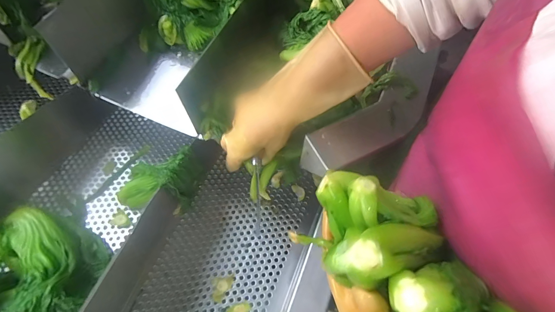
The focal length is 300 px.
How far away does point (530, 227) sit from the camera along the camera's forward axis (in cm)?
17.9

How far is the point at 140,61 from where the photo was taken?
0.630 metres

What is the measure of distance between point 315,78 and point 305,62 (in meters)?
0.026

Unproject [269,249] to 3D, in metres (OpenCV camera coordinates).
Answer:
(-0.016, 0.178, 0.573)

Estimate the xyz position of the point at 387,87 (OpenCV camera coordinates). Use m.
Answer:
(0.174, -0.108, 0.479)

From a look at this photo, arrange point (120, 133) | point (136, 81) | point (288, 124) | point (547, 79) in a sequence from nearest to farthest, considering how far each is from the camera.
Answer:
point (547, 79)
point (288, 124)
point (136, 81)
point (120, 133)

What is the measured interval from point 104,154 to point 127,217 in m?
0.165

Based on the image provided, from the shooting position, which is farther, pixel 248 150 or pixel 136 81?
pixel 136 81

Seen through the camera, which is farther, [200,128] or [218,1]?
[218,1]

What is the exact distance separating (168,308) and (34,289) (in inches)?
7.71

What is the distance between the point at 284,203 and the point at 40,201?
1.553ft

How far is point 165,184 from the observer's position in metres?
0.490

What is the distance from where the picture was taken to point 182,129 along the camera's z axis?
1.858ft

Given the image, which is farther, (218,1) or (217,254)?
(218,1)

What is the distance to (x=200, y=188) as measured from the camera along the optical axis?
62.3 centimetres

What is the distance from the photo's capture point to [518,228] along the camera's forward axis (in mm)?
185

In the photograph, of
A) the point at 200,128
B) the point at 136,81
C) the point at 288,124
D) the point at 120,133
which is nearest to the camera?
the point at 288,124

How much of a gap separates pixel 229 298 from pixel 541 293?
1.508 feet

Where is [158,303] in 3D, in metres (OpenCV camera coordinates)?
(-0.204, 0.252, 0.519)

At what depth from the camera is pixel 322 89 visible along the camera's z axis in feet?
1.292

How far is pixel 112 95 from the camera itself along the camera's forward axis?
590 millimetres

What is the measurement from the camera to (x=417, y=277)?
0.582 ft

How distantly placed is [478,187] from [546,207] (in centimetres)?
4.0
